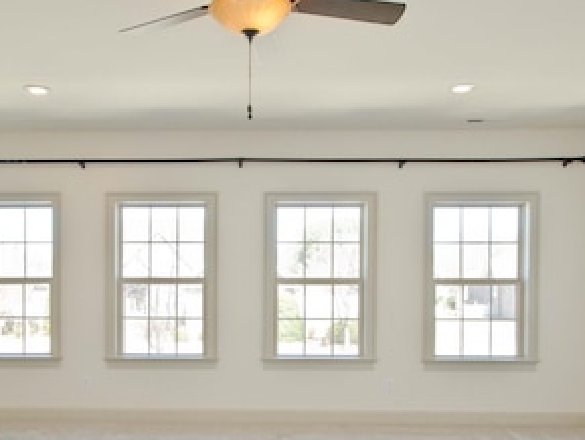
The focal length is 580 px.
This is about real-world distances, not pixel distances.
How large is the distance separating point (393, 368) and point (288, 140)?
92.7 inches

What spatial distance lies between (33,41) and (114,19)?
1.97ft

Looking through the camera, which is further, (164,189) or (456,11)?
(164,189)

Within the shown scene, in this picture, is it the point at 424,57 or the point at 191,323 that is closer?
the point at 424,57

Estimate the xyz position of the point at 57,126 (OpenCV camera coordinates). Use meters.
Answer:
(-2.17, -0.84, 5.20)

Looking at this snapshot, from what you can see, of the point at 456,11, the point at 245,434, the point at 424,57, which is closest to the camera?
the point at 456,11

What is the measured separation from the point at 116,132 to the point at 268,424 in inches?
122

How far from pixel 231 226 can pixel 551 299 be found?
120 inches

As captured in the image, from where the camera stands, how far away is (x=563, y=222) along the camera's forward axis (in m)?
5.70

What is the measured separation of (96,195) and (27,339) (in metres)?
1.56

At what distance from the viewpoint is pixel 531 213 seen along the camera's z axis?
224 inches

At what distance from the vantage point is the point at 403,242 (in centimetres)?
559

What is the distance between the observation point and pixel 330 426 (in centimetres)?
523

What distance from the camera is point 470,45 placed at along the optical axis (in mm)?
3573

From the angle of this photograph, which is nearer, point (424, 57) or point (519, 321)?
point (424, 57)

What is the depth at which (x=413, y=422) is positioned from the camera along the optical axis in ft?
17.7

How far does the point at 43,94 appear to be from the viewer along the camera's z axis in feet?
13.8

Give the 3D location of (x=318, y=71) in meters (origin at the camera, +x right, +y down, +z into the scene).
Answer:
(0.15, -0.95, 3.95)

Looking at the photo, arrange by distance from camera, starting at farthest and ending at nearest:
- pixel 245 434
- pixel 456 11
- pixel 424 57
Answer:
pixel 245 434 > pixel 424 57 > pixel 456 11

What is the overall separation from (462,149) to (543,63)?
1813 millimetres

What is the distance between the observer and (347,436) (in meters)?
4.91

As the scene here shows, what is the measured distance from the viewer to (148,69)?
3.79m

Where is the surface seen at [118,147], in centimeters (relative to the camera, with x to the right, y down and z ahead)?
(-168, -68, 545)
